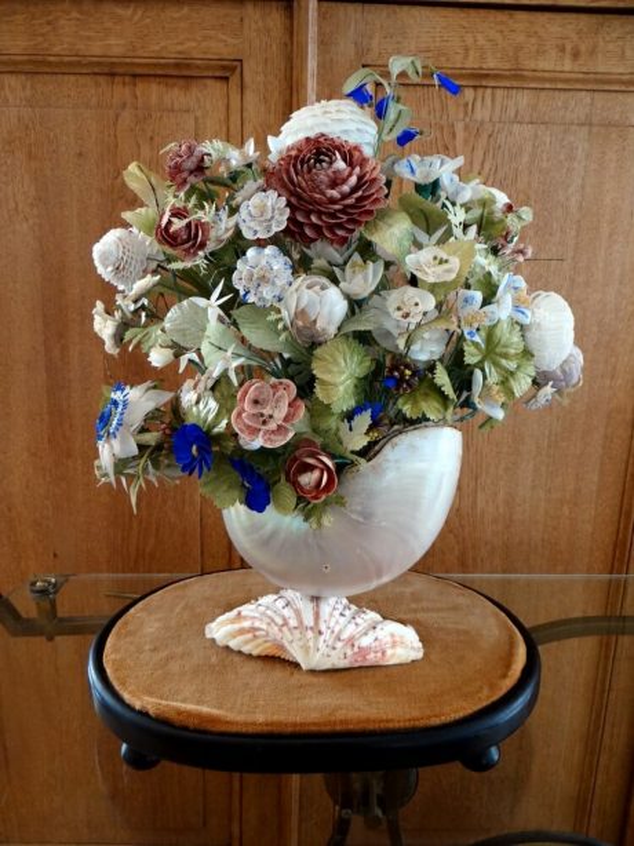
1. Is the small white shell at (316, 631) or the brown shell flower at (327, 188) the nearer one?
The brown shell flower.
2. 4 centimeters wide hole, the brown shell flower at (327, 188) pass or not
No.
3. Estimate depth: the shell flower arrangement. Answer in cm.
57 centimeters.
4. Please give distance of the brown shell flower at (327, 188) from the tan velvet cushion at (295, 695). Answer in cm.
32 centimeters.
5. Confirm or deny: the shell flower arrangement is wider than 20 centimeters.
Yes.
6. Give me the longest visible dimension of the tan velvet cushion. Answer in cm.
28 centimeters.
7. How long is the small white shell at (316, 631) in actual size, in cm?
15 centimeters.
